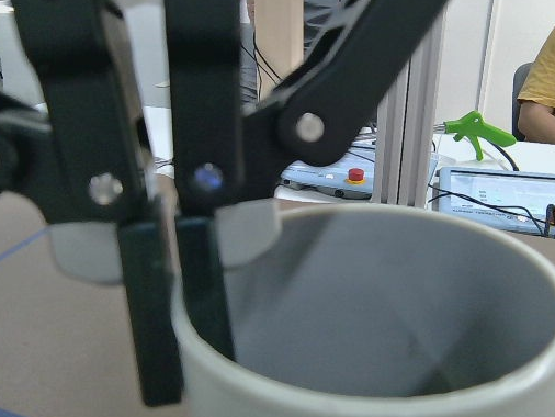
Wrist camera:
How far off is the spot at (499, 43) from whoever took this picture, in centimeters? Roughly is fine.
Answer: Close to 220 cm.
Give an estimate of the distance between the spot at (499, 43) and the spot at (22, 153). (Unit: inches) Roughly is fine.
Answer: About 97 in apart.
